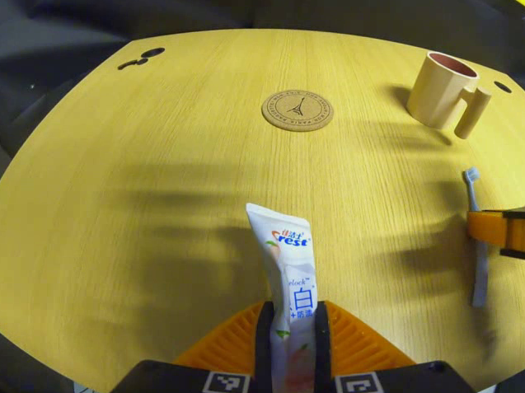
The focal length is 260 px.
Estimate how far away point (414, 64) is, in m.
0.442
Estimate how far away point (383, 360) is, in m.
0.075
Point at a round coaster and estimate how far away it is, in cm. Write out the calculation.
Position in the image: (295, 109)
Opposite edges: (262, 110), (332, 110)
Size in pixels = 332 - 262 = 70 px
Actual size ≈ 8.8 cm
Depth = focal length × actual size / size in pixels = 260 × 8.8 / 70 = 32.7 cm
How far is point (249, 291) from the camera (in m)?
0.183
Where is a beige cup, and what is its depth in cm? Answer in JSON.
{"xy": [446, 82], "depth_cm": 25.6}
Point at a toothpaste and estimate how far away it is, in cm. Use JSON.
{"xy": [281, 231], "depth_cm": 13.9}
